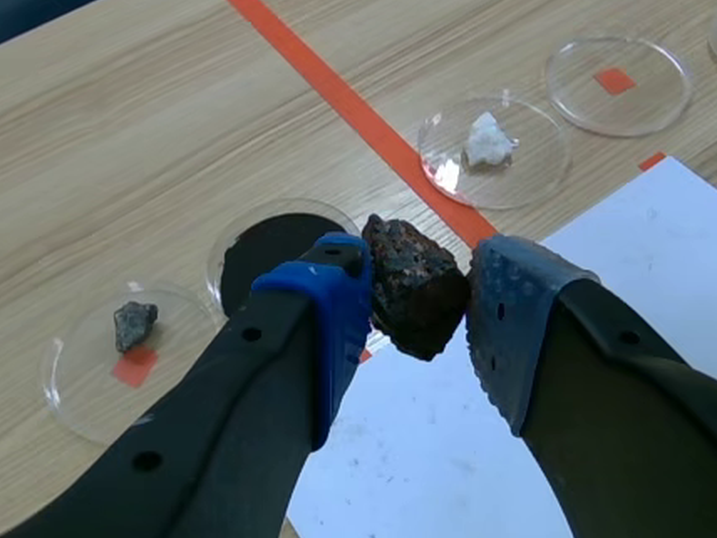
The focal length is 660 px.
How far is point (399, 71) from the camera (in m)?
0.444
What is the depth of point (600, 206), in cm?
37.3
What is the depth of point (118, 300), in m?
0.363
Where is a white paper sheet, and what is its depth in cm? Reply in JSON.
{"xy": [428, 515], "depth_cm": 29.1}
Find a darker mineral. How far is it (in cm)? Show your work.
Location: (419, 284)
Edge pixels: (375, 326), (435, 243)
Apparent size = √((435 − 375)² + (326 − 243)²) = 102 px
Actual size ≈ 2.4 cm
Distance from the camera = focal length × actual size / apparent size = 660 × 2.4 / 102 = 15.5 cm
